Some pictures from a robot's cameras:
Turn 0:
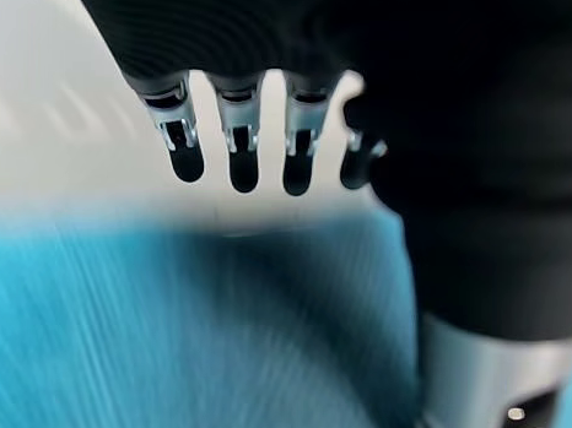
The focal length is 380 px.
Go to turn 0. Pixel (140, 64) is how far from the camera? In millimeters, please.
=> I'd say 94 mm.
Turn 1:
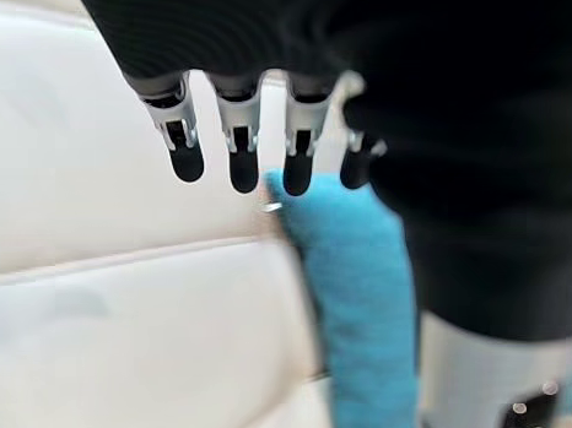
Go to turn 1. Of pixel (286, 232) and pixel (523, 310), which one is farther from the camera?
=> It's pixel (286, 232).
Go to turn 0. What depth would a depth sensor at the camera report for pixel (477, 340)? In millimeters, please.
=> Close to 67 mm.
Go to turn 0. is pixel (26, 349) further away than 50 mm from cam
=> Yes.
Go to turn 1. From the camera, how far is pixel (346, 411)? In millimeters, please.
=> 439 mm.
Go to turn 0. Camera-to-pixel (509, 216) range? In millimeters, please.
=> About 54 mm from the camera.
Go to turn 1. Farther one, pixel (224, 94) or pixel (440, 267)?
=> pixel (224, 94)
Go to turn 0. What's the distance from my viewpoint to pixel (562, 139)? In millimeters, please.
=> Its depth is about 48 mm.
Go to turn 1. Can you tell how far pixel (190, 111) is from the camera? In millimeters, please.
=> Its depth is about 150 mm.
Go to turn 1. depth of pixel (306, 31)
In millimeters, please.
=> That's 69 mm.
